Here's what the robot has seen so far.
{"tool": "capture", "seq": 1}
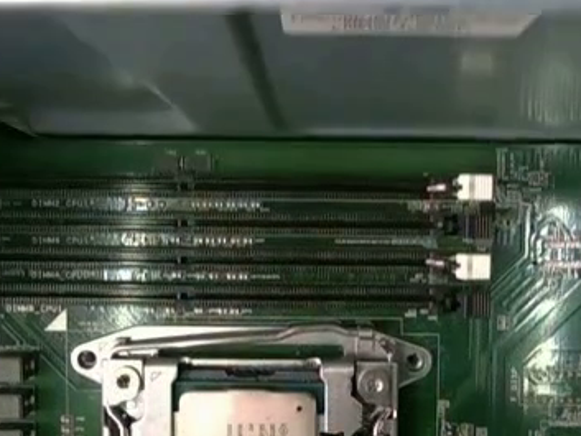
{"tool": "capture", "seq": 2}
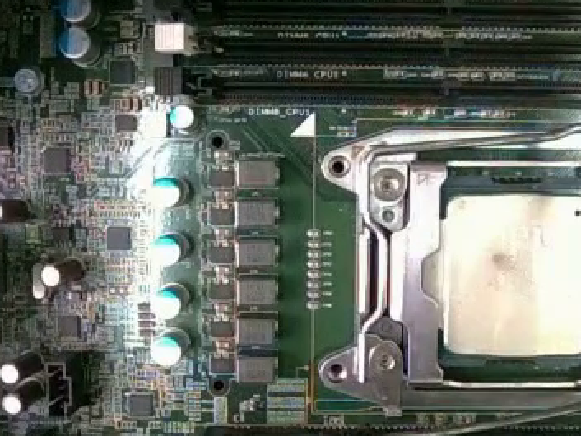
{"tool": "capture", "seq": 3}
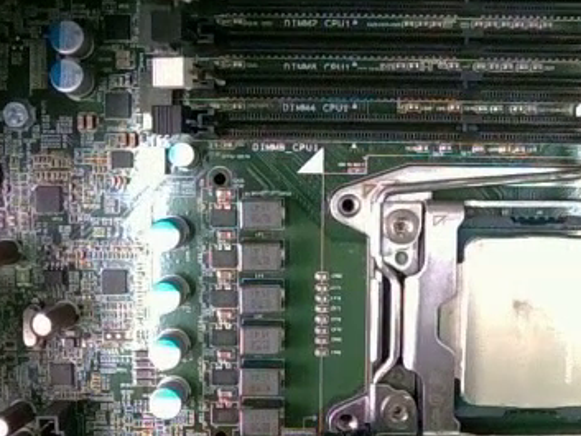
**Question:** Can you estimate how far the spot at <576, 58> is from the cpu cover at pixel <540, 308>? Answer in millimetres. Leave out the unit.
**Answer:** 62

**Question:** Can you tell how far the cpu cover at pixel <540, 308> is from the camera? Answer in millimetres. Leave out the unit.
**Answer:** 155

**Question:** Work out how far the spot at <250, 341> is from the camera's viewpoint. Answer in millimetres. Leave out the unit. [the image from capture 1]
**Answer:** 184

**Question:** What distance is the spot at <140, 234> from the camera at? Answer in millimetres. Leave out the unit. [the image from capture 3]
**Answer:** 165

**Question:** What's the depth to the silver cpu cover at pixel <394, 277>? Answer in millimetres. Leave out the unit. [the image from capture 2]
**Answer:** 169

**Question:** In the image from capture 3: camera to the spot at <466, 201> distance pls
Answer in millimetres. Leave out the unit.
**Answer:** 157

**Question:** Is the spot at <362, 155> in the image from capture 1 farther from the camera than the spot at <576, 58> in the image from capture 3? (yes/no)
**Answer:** yes

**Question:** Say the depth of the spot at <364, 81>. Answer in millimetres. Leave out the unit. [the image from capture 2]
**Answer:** 170

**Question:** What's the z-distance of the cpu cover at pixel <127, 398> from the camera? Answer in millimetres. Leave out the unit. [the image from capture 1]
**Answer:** 183

